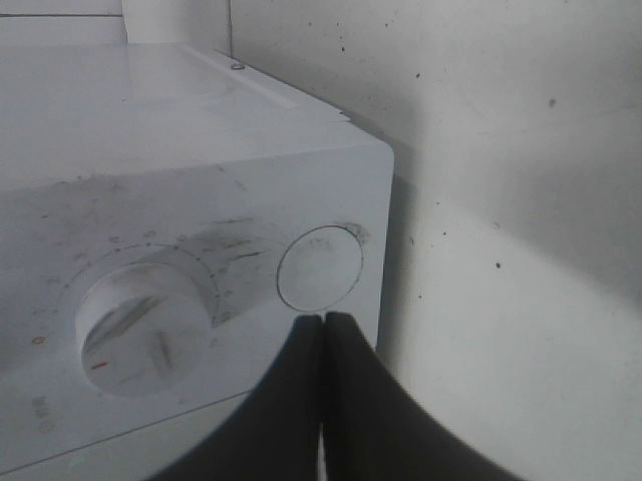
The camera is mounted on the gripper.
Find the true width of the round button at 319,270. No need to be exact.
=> 4 cm
